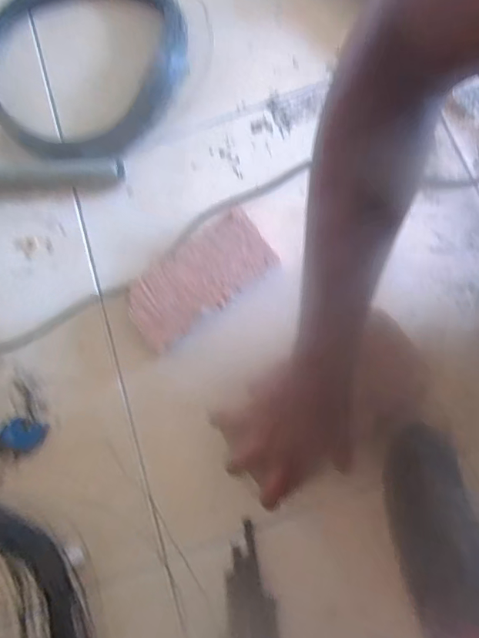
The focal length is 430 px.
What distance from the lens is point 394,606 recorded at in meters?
0.473

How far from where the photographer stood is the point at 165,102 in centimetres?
56.9

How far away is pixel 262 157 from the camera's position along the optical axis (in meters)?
0.555

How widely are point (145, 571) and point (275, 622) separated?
149mm

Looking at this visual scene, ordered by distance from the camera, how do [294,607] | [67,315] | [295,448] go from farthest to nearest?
1. [67,315]
2. [294,607]
3. [295,448]

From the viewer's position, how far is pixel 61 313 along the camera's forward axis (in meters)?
0.557

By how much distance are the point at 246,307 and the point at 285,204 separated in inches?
5.72

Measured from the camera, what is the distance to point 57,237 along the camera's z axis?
0.581m

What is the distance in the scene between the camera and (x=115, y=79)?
57.8 centimetres

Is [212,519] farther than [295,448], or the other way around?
[212,519]

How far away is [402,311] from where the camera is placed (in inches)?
20.05

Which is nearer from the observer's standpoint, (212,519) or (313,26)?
(212,519)

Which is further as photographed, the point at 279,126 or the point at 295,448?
the point at 279,126

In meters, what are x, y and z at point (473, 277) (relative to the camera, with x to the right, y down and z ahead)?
(0.291, -0.053, 0.502)

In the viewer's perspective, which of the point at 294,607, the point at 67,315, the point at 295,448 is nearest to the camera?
the point at 295,448

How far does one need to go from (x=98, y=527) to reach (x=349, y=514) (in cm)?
27.8

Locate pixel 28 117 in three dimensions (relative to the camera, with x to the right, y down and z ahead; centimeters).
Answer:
(-28.0, -27.4, 58.9)

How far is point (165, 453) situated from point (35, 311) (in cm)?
23.9

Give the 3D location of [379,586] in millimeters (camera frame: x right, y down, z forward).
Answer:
(152, 283, 480)

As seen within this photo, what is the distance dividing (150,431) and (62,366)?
13.5 cm

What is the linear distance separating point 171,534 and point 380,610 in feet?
0.778

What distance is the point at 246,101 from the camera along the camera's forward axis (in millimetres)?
564

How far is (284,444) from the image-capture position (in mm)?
426
